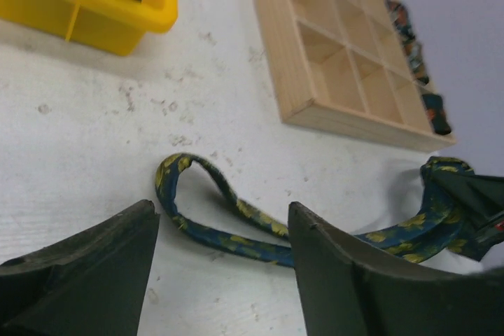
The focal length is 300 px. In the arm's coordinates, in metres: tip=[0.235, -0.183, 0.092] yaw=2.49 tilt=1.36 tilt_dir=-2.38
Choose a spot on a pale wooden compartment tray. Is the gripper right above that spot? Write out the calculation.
Pale wooden compartment tray: at (348, 91)
Where the gripper would land: (150, 237)
Error right in the image ≈ 0.237 m
Error up in the image ≈ 0.222 m
Image right, in the arm's axes = (cos(yaw), sin(yaw)) = (cos(2.49), sin(2.49)) = (-0.795, 0.606)
Image up, in the arm's axes = (-sin(yaw), cos(yaw)) = (-0.606, -0.795)
Move = error right × image right + error up × image up = 0.237 × (-0.795, 0.606) + 0.222 × (-0.606, -0.795) = (-0.323, -0.033) m
New position = tip + move = (0.235, -0.183) + (-0.323, -0.033) = (-0.088, -0.216) m
Length of the move = √((-0.323)² + (-0.033)²) = 0.325 m
Lined up (within 0.02 m)? 0.325 ≥ 0.02, so no
